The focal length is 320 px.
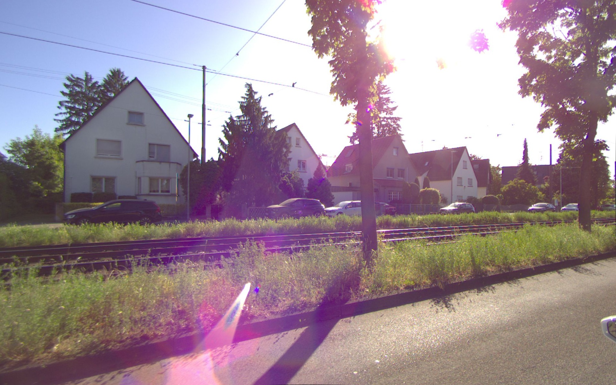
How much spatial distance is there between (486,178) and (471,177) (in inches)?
736

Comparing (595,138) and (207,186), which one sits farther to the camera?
(207,186)

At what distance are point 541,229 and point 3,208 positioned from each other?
2673cm

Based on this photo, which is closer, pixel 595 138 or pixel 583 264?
pixel 583 264

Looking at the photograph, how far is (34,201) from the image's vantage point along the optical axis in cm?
2969

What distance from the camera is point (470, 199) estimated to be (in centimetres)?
4460

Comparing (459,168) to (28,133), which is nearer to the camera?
(28,133)

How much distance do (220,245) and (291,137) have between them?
25.0 m

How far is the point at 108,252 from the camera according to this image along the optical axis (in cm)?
838

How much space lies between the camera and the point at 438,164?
50549 mm

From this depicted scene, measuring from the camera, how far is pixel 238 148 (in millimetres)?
25463

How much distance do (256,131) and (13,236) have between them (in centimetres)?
1948

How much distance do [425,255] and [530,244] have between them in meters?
4.63

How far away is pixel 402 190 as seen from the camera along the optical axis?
3569cm

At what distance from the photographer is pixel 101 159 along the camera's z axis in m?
25.0

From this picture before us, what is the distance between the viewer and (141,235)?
11249 millimetres

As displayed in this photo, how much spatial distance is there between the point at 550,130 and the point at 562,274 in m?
6.95

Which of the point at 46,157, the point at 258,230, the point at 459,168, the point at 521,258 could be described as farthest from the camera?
the point at 459,168

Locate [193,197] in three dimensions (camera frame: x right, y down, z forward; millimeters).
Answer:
(-8382, 161, 22671)

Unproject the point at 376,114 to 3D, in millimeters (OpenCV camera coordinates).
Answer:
(1261, -1481, 6054)

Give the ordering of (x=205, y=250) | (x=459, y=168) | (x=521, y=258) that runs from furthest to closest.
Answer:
(x=459, y=168) > (x=205, y=250) > (x=521, y=258)

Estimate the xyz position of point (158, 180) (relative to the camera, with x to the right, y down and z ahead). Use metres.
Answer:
(-12.56, -1.17, 26.09)

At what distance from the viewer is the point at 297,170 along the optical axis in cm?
2870
